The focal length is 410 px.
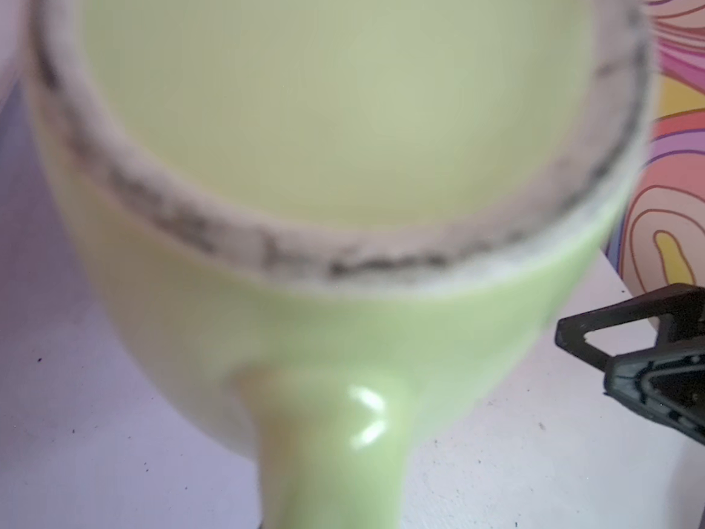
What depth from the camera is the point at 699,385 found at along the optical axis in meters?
0.191

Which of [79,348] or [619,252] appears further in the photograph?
[619,252]

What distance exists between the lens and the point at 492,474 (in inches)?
13.29

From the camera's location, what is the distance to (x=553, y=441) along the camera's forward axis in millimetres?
391

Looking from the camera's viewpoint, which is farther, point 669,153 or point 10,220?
point 669,153

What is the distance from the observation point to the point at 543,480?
0.364 metres

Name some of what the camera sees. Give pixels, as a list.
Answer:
- mug [336,103]

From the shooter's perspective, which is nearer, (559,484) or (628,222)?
(559,484)

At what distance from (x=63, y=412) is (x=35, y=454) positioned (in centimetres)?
2.1

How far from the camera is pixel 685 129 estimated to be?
22.46 inches

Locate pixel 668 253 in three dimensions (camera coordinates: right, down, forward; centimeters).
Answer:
(44.6, -1.4, 61.5)

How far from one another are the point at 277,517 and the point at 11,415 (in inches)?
7.69

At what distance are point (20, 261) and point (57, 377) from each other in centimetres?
6.7

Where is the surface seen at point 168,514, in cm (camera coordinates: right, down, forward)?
(-9.8, 12.4, 20.6)

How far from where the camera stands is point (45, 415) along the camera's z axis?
0.640ft

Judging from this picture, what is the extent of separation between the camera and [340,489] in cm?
7.6

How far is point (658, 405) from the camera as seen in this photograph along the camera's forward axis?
188 millimetres

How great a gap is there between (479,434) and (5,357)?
0.334 m
